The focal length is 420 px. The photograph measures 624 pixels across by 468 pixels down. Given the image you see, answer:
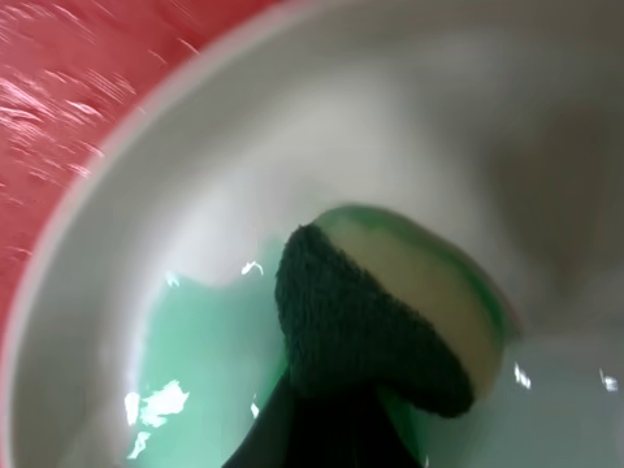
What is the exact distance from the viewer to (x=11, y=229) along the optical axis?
86mm

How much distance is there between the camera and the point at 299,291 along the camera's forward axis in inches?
3.52

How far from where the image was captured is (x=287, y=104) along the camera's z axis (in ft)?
0.27

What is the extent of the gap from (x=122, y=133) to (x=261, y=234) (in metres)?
0.03

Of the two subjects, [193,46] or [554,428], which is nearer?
[193,46]

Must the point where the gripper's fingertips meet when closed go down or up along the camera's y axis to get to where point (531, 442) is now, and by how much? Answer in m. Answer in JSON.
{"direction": "down", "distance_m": 0.020}

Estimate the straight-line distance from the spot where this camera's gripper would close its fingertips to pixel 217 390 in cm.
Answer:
2.4

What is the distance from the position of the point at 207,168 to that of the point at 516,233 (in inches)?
2.66

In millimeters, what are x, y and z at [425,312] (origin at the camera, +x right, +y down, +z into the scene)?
(25, 17, 92)

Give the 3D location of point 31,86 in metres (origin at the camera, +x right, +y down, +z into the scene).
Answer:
(-0.052, -0.027, 0.080)

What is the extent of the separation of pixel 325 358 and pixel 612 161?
74 millimetres

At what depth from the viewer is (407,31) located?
0.08 metres

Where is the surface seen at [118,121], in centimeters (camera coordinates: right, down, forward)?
(-3.7, -2.2, 8.2)

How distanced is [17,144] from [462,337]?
10.0cm

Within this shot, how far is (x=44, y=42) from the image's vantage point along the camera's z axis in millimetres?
78

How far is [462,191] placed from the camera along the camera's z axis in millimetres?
88

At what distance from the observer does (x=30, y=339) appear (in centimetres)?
9.1

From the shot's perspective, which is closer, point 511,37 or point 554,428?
point 511,37

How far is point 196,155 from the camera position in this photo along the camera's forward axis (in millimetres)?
83

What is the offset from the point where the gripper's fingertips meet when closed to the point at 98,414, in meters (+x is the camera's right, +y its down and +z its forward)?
(-0.051, 0.007, 0.002)

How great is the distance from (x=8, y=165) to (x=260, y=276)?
0.05m

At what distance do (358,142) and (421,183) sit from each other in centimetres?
1.6

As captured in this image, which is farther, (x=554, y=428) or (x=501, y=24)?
(x=554, y=428)

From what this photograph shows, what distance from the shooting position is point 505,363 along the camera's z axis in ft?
0.33

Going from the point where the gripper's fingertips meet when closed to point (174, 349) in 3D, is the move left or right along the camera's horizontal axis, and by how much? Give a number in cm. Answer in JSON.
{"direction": "left", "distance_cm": 3.3}
